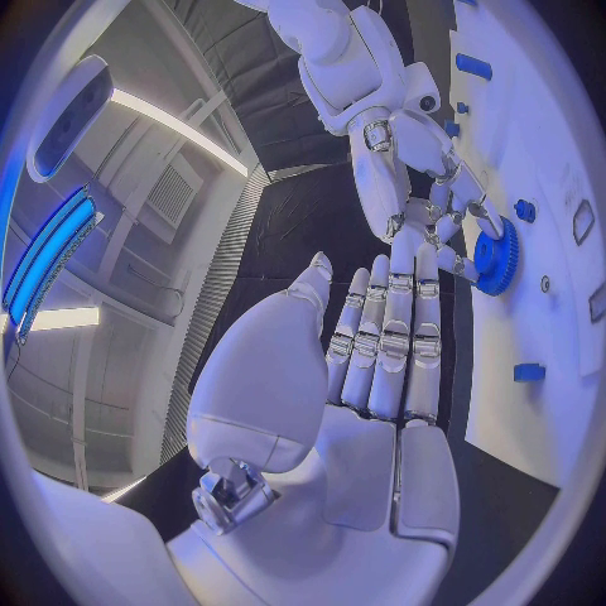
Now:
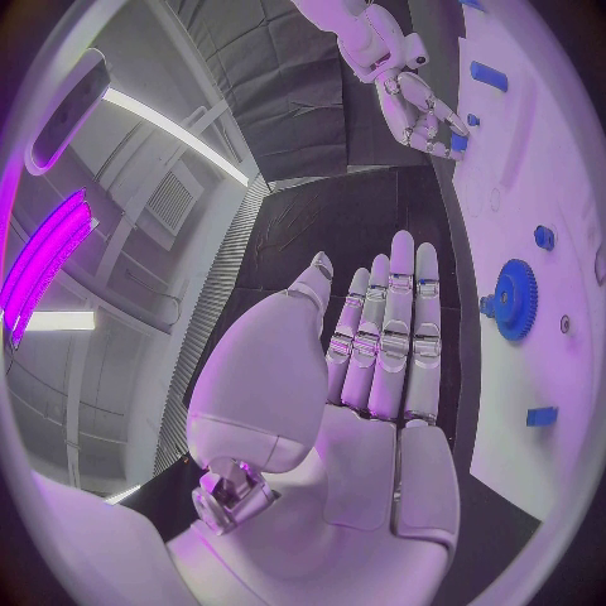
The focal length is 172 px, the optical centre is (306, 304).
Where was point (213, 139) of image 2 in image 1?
[212, 131]
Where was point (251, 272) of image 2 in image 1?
[253, 261]
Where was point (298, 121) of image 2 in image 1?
[297, 111]
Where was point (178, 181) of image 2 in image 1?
[178, 174]
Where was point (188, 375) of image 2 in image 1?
[193, 365]
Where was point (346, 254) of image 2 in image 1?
[347, 242]
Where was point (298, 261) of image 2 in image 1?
[300, 249]
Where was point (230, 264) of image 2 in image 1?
[231, 255]
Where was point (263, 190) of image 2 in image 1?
[263, 180]
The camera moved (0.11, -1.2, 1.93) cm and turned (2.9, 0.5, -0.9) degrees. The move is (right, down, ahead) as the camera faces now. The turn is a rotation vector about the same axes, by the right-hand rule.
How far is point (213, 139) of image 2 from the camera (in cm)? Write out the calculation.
Match in image 1: (212, 131)
Lens distortion: too large to triangulate
Depth by eye ≈ 176.0 cm
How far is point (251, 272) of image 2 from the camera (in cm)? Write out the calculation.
Match in image 1: (253, 261)
Lens distortion: too large to triangulate
Depth by eye ≈ 118.1 cm
